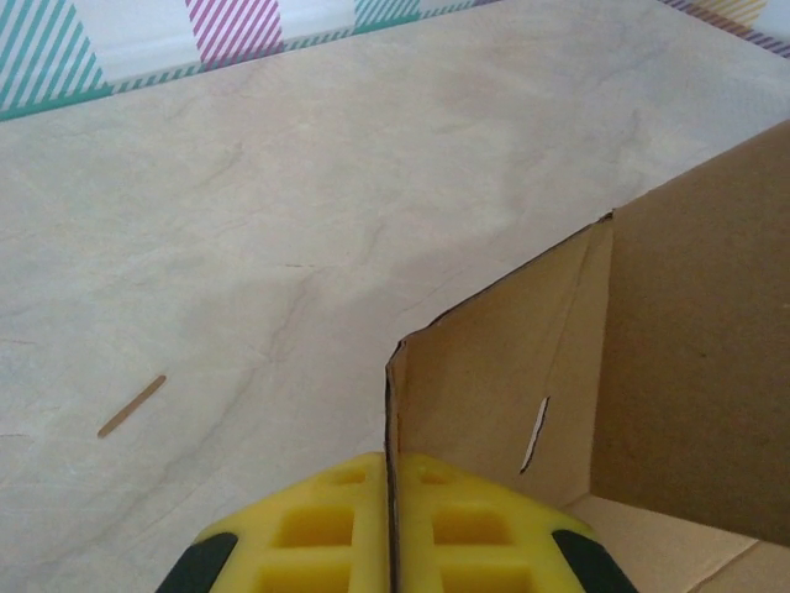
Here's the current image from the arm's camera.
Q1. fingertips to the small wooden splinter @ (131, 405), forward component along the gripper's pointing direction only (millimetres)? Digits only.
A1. 125

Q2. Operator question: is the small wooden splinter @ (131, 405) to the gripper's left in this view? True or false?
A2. True

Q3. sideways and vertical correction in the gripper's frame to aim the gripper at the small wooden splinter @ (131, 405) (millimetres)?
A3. left by 129; down by 82

